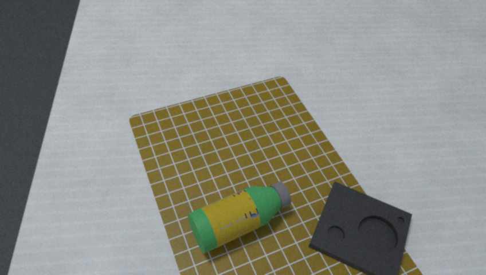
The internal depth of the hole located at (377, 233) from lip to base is 8 mm.
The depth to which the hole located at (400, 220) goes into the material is 3 mm.
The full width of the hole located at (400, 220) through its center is 9 mm.
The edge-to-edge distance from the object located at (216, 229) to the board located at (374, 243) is 39 mm.
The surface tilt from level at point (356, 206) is 0°.
